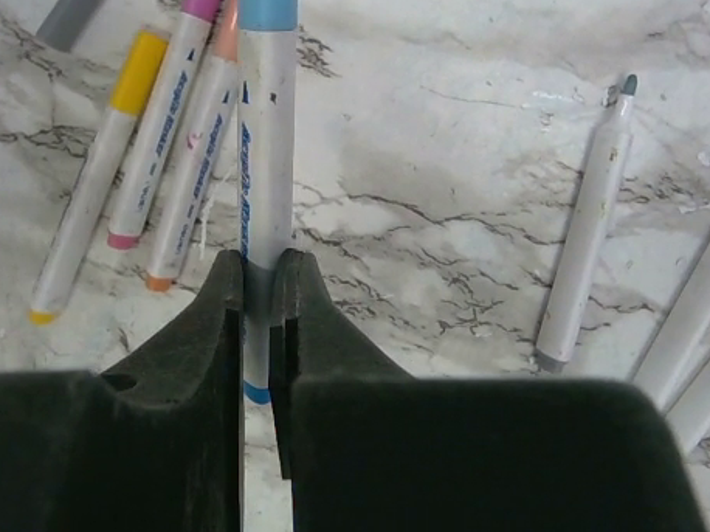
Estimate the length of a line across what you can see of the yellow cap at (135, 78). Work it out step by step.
Physical span ≈ 3.1 cm
Edge pixels: (123, 112), (153, 34)
Span in the image = √((153 − 123)² + (112 − 34)²) = 84 px
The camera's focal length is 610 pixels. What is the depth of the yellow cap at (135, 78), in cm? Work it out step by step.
Distance from the camera = focal length × physical span ÷ span in the image = 610 × 3.1 ÷ 84 = 22.5 cm
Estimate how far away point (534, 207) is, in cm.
22.8
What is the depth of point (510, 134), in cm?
22.5
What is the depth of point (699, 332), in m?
0.219
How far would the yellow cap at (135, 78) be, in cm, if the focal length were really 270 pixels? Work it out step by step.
Distance from the camera = focal length × physical span ÷ span in the image = 270 × 3.1 ÷ 84 = 10.0 cm
